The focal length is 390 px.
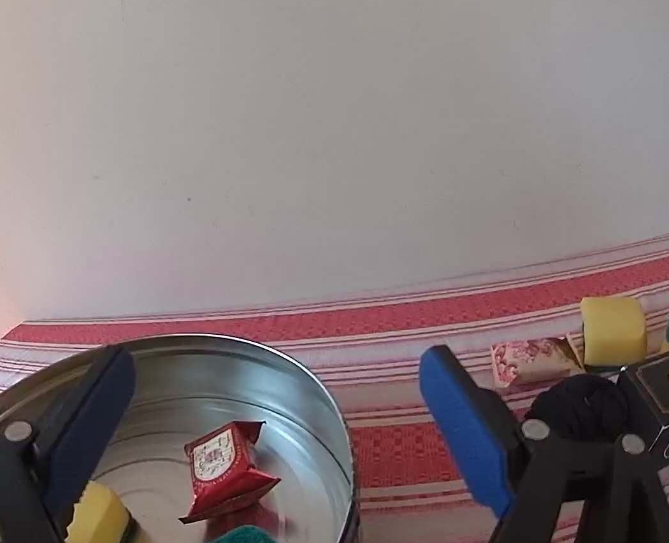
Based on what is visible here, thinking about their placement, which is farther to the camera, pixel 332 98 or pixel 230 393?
pixel 332 98

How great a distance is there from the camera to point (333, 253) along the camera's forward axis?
425 millimetres

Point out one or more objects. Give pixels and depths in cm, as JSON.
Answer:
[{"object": "red snack packet", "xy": [226, 467], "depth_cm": 18.1}, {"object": "striped red cloth", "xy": [408, 382], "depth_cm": 28.5}, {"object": "pink packet", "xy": [532, 362], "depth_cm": 24.7}, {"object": "yellow sponge", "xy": [99, 524], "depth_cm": 14.9}, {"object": "round metal tray", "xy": [338, 419], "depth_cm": 17.7}]

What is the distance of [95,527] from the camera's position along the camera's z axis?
0.479 feet

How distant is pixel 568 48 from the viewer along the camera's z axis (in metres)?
0.322

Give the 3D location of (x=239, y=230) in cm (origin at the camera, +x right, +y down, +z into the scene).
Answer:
(-10.3, -4.4, 41.8)

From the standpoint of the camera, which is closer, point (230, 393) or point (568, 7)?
point (230, 393)

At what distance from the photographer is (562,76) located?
33.6 centimetres

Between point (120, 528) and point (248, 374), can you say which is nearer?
point (120, 528)

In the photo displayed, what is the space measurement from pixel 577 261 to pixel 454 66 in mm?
262

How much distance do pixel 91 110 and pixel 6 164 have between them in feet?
0.591

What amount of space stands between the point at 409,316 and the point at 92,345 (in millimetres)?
368

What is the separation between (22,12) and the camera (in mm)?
298

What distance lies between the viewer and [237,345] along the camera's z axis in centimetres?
24.8

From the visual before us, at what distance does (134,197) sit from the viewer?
15.90 inches

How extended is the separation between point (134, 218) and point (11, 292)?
0.302 metres

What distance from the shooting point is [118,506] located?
0.170 metres

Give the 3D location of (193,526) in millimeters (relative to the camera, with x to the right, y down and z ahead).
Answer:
(-73, 147, 177)
